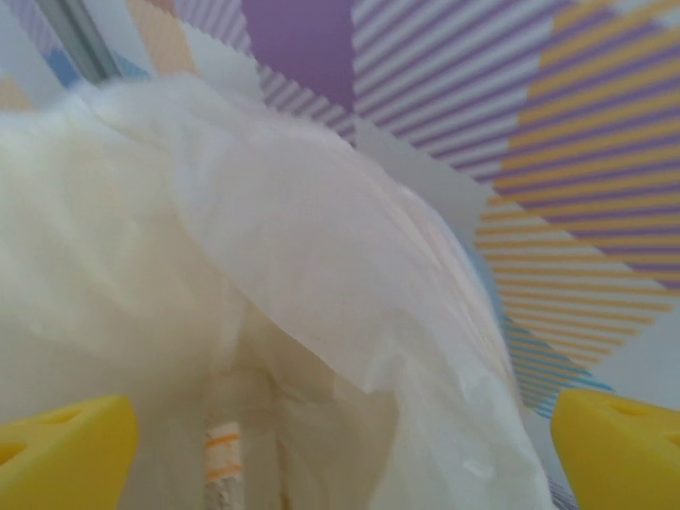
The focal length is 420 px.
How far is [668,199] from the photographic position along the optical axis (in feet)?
0.47

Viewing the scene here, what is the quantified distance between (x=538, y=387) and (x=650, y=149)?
0.635ft

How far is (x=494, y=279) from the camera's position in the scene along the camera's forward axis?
0.24 metres

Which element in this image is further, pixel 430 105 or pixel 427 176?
pixel 427 176

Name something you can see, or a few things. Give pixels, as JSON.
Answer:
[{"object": "white bag liner", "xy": [319, 266]}]

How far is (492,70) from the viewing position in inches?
6.26

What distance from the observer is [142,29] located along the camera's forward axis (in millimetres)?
361

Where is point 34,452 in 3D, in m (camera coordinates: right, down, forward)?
(-0.049, 0.032, 0.067)

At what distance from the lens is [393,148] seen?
0.23m

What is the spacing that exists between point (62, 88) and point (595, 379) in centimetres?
58.0

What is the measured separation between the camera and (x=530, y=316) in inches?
9.37

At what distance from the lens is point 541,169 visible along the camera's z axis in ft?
0.56

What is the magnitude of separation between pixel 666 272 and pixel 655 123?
6.3cm

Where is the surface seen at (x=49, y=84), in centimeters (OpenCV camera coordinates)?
(-31.8, -19.2, 46.1)

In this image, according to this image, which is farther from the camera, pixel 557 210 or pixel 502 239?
pixel 502 239

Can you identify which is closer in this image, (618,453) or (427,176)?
(618,453)

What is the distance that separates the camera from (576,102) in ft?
0.47

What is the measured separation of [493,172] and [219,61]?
0.22 meters
